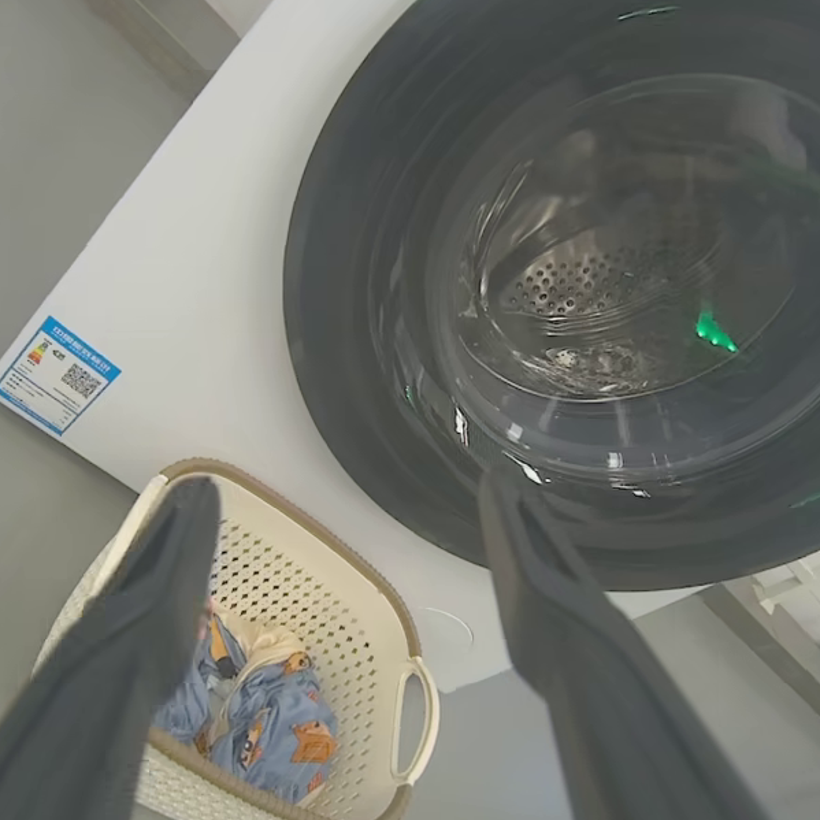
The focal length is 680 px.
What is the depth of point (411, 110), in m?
0.37
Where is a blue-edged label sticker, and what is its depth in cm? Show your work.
Pixel: (60, 371)
Edge pixels: (21, 352), (88, 404)
Size in pixels = sqrt((88 - 21)^2 + (404 - 352)^2) = 85 px
Physical size: about 6.5 cm
Distance = focal length * physical size / size in pixels = 680 * 6.5 / 85 = 52.0 cm
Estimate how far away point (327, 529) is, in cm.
61.5
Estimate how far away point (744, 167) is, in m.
0.43
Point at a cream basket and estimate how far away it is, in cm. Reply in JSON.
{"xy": [292, 581], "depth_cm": 61.4}
